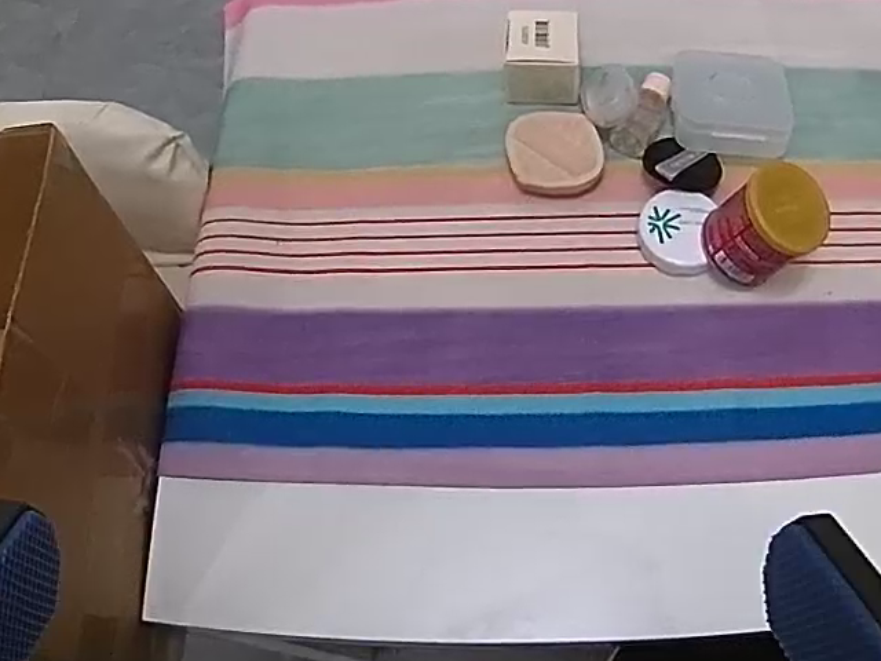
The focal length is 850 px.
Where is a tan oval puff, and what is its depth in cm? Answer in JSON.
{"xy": [554, 153], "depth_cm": 55.3}
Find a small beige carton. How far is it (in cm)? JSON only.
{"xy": [543, 57], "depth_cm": 55.7}
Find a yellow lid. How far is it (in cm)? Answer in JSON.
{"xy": [767, 225], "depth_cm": 44.4}
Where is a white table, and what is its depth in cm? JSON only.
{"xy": [595, 559], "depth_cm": 44.1}
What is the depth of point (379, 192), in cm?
57.6
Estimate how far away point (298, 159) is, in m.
0.599
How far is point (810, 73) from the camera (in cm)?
57.6
